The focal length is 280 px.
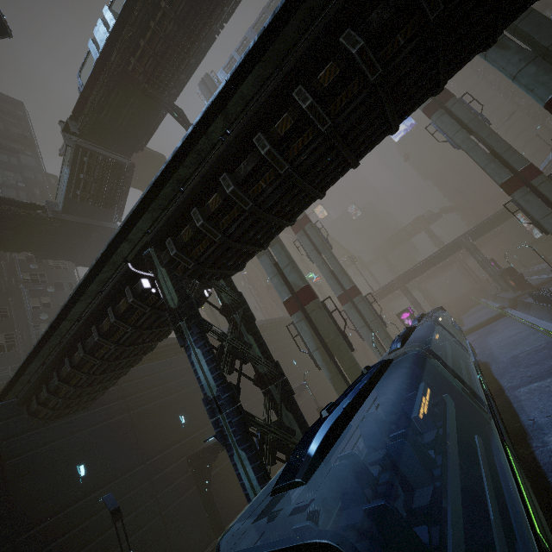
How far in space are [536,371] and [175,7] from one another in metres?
31.9

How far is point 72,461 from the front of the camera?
14.6 meters

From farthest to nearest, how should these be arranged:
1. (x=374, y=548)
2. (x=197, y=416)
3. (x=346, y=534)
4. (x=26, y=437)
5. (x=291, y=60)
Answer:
(x=197, y=416), (x=26, y=437), (x=346, y=534), (x=291, y=60), (x=374, y=548)

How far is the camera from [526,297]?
1351 inches

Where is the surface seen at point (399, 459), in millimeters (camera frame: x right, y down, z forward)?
(2074, 3071, 4625)

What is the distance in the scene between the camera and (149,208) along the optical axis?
821 centimetres

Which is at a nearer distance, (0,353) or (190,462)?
(190,462)

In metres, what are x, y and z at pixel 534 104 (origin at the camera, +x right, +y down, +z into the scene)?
(49.17, -32.59, 52.53)

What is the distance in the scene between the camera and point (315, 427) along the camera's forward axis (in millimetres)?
4414

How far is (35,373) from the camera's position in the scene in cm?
1348

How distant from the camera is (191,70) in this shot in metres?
21.5

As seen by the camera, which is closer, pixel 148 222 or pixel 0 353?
pixel 148 222

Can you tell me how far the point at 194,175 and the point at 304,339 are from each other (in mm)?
12120

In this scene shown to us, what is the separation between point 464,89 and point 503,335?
7897cm

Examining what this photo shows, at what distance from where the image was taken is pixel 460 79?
76062 millimetres

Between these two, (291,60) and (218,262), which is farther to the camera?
(218,262)

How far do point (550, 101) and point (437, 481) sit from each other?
15.3 meters

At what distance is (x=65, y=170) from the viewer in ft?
75.7

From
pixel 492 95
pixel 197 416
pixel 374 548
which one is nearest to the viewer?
pixel 374 548

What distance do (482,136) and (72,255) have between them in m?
37.7

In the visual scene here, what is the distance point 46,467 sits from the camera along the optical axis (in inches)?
544

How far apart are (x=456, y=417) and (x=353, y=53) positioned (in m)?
10.0

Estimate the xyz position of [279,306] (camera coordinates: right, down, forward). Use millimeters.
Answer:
(552, 5595, 50438)
